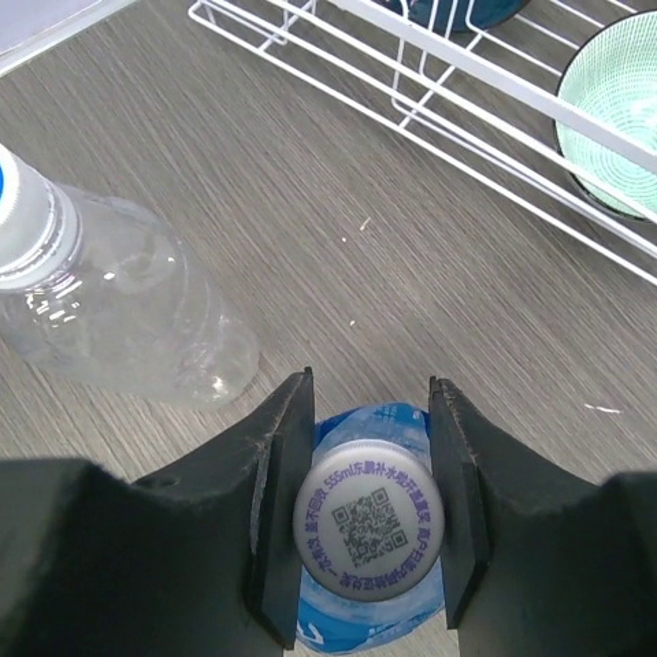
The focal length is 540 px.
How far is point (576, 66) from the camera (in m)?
0.282
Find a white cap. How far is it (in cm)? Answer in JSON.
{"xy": [368, 512], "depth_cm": 10.1}
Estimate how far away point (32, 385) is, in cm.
31.5
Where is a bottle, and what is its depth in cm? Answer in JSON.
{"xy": [344, 619], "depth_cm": 12.6}
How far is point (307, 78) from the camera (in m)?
0.360
